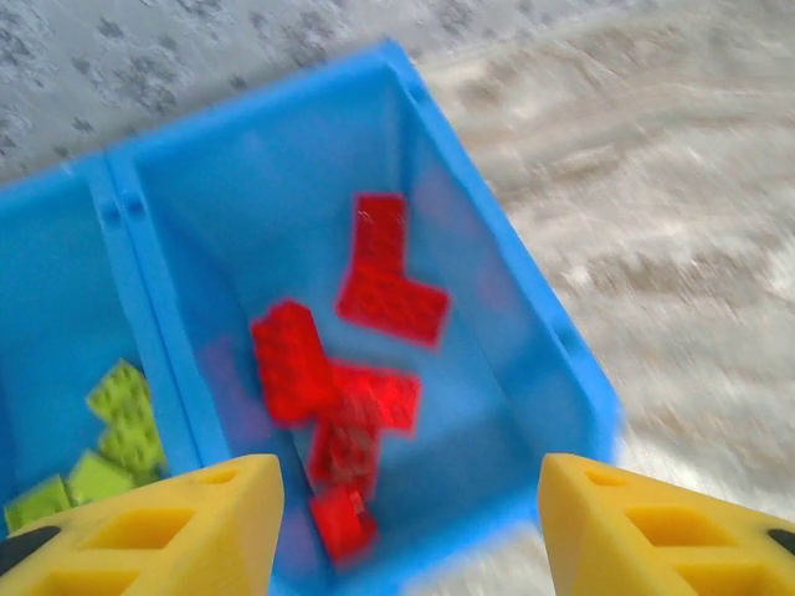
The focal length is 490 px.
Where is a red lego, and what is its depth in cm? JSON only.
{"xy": [401, 307], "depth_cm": 29.4}
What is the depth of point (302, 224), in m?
0.326
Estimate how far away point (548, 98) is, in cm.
37.2
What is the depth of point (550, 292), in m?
0.200
